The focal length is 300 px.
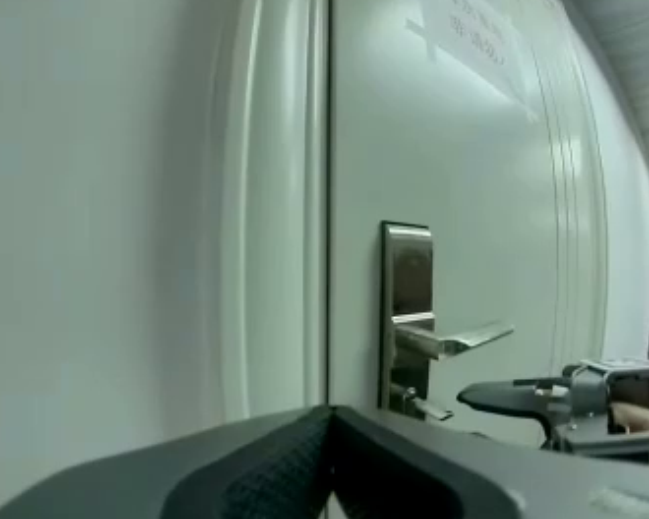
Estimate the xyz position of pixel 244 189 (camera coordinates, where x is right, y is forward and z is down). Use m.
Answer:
(-0.060, 0.216, -0.052)

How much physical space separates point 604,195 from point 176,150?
3.638 feet

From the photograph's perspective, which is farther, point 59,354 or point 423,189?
point 423,189

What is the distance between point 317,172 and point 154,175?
5.45 inches

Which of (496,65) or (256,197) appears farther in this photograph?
(496,65)

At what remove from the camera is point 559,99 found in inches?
23.37

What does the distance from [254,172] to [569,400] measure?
0.315 meters

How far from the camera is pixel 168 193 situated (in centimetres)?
21.1

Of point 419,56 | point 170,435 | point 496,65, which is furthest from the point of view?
point 496,65

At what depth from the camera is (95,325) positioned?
0.605 feet

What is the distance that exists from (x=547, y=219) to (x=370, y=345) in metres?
0.483

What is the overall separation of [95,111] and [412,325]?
348mm

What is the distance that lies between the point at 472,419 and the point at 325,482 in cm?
39.0

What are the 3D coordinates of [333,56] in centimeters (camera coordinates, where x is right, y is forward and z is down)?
(0.8, 27.6, -21.3)

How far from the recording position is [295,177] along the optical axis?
0.252 metres

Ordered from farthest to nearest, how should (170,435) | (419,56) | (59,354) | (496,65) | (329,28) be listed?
(496,65) > (419,56) > (329,28) > (170,435) > (59,354)

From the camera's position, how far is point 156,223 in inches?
8.15

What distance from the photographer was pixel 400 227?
305 mm

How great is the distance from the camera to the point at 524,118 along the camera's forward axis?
472 millimetres

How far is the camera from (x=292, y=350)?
0.811ft

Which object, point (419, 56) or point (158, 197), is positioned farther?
point (419, 56)

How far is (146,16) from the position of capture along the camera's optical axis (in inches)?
7.66

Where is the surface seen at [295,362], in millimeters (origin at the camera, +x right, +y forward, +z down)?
(-25, 250, 90)
